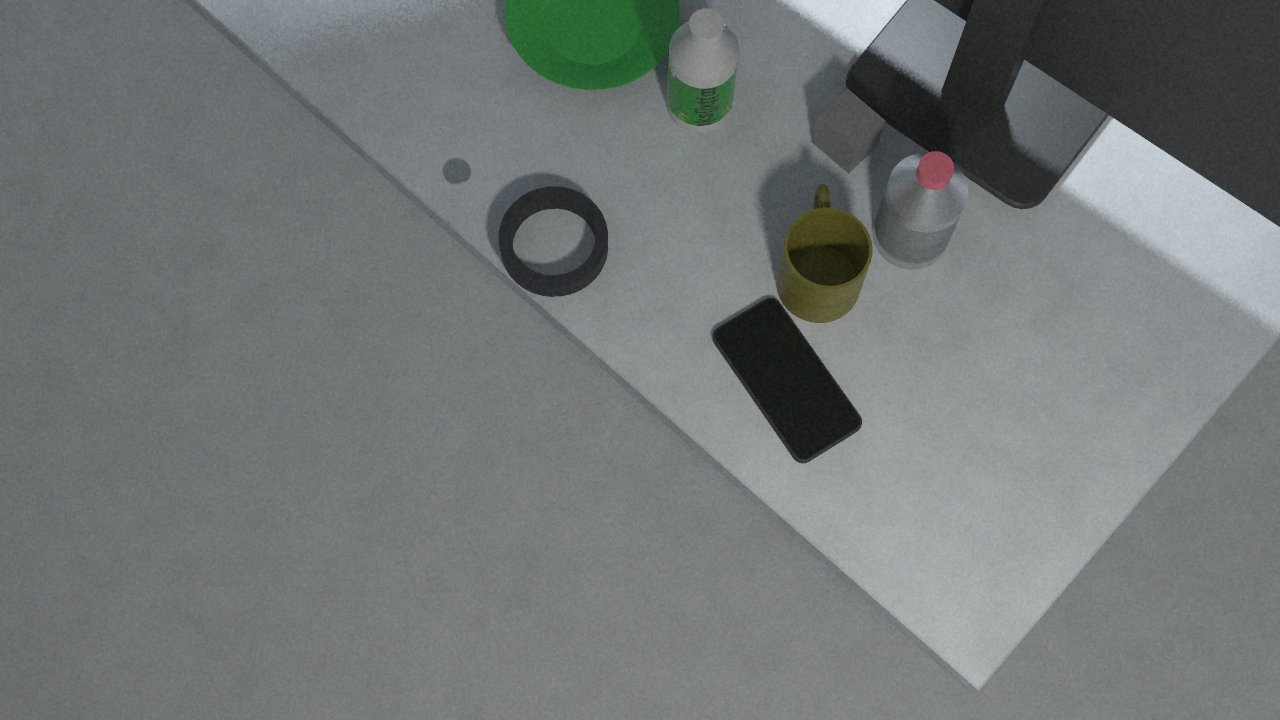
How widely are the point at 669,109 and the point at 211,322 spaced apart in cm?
89.2

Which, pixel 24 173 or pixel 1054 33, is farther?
pixel 24 173

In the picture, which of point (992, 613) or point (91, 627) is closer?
point (992, 613)

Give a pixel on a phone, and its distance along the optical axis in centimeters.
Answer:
[787, 380], 154.7 centimeters

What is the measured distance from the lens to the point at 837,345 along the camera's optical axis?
5.142 feet

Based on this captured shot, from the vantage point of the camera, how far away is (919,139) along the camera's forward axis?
1.63 metres

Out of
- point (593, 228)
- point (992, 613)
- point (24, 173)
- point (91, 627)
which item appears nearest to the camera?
point (992, 613)

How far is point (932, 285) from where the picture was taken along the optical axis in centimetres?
158.8

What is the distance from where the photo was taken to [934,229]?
1.51 metres

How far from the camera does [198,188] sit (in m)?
2.34

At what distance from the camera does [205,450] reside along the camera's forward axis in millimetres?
2220

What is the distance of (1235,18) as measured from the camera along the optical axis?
4.363ft

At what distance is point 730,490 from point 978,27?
84.7 centimetres

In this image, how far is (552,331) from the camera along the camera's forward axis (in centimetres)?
227.8

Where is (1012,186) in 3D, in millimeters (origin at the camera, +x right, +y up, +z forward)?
(343, 160, 1610)

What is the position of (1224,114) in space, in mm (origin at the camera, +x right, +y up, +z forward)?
(479, 201, 1433)

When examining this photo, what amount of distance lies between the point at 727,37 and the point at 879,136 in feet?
0.59

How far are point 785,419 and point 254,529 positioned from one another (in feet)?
2.98
